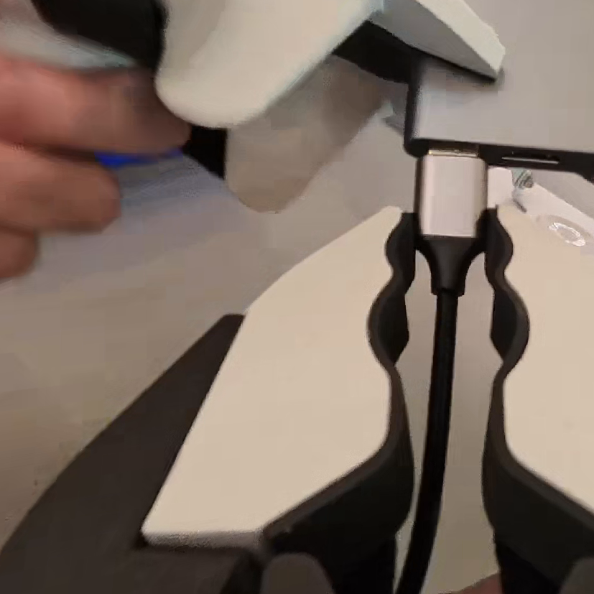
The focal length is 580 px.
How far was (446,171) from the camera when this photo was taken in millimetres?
126

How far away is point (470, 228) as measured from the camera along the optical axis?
0.122 meters

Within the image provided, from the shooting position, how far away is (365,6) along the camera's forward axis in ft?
0.389

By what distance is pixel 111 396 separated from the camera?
0.285m

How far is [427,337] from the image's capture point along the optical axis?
13.90 inches

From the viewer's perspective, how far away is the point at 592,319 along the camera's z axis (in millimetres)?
84

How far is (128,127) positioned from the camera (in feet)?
0.477
